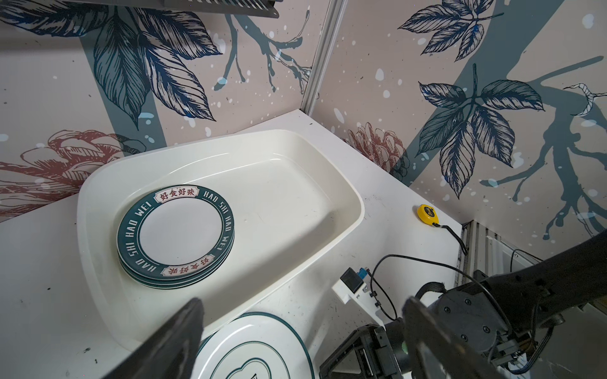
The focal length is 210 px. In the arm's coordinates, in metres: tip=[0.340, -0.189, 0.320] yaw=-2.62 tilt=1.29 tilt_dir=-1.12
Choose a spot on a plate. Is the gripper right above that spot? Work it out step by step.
Plate: pixel (175, 229)
Where the gripper would land: below the picture
Gap right in the picture: about -0.164 m
Gap up in the picture: about 0.202 m
Picture right, in the arm's axes = (cos(yaw), sin(yaw)) = (cos(-2.62), sin(-2.62)) = (-0.867, -0.498)
Picture up, in the arm's axes = (-sin(yaw), cos(yaw)) = (0.498, -0.867)
Move = gap right * picture right + gap up * picture up = -0.164 * (-0.867, -0.498) + 0.202 * (0.498, -0.867) = (0.243, -0.093) m
Target = tip + move = (0.340, -0.189) + (0.243, -0.093) = (0.583, -0.282) m
Distance to move = sqrt(0.243^2 + (-0.093)^2) = 0.260 m
Lined up (within 0.02 m)? 0.260 >= 0.02, so no
